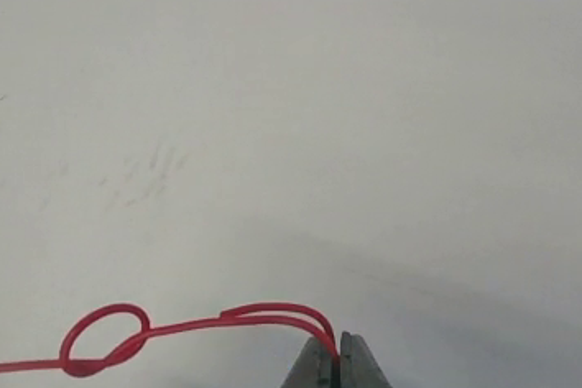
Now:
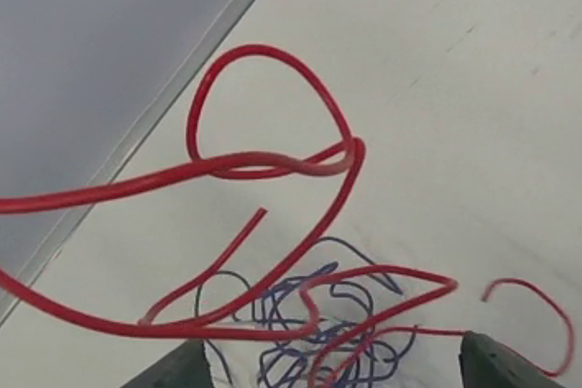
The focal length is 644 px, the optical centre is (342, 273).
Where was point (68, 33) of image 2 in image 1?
out of view
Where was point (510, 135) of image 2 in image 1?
[34, 256]
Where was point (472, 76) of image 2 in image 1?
[7, 218]
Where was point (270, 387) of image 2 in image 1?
out of view
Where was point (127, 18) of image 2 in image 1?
out of view
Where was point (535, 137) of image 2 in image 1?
[48, 253]
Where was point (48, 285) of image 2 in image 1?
out of view
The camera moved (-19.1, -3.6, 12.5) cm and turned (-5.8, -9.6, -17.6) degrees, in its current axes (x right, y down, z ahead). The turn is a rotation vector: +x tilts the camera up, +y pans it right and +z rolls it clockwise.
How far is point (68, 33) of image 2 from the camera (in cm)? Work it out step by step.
Match in image 1: out of view, so can't triangulate
Estimated depth ≈ 42.1 cm
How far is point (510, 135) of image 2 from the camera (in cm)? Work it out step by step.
Match in image 1: (34, 256)
Lens distortion: small
With the camera's turn undone = (34, 256) rotated by (5.8, 9.6, 17.6) degrees = (181, 122)
Disparity in x = 181 − 510 = -329 px
Pixels from centre = 181 − 342 = -161 px
Depth = (focal length × move right − pixels from centre × move ahead) / disparity = (644 × (-19.1) − (-161) × 12.5) / (-329) = (-12300.4 − (-2012.5)) / (-329) = -10287.9 / (-329) = 31.3 cm
